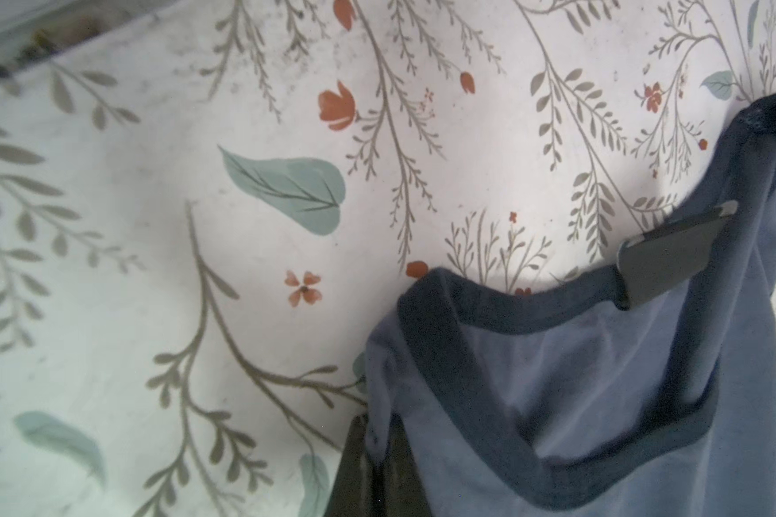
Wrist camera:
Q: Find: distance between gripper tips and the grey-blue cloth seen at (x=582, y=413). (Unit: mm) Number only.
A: 95
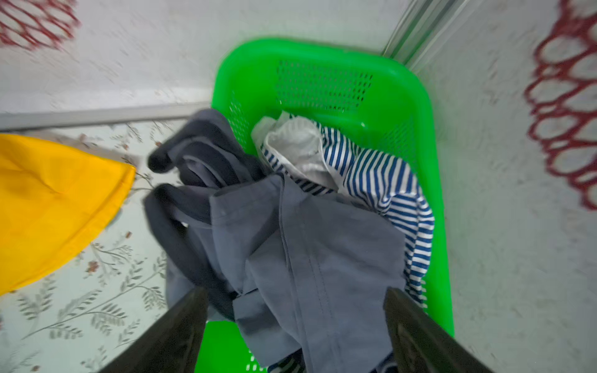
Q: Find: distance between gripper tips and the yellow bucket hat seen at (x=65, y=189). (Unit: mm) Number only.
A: 349
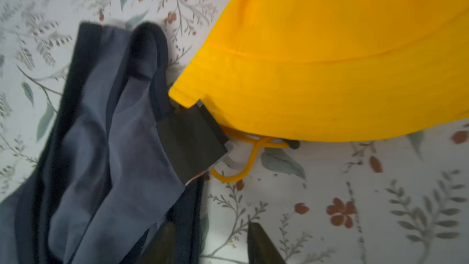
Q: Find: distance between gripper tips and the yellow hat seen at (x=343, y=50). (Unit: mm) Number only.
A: 139
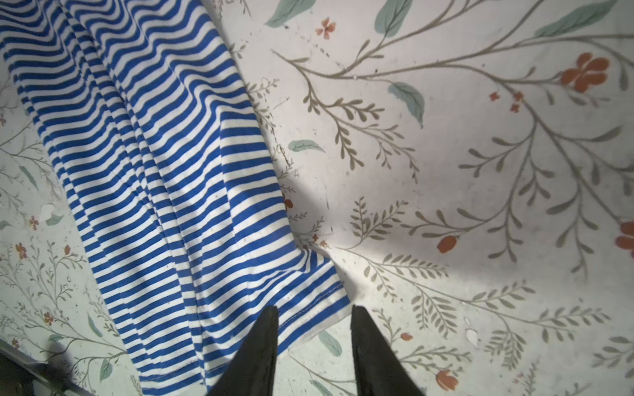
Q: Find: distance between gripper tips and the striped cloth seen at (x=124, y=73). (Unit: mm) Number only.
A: 204
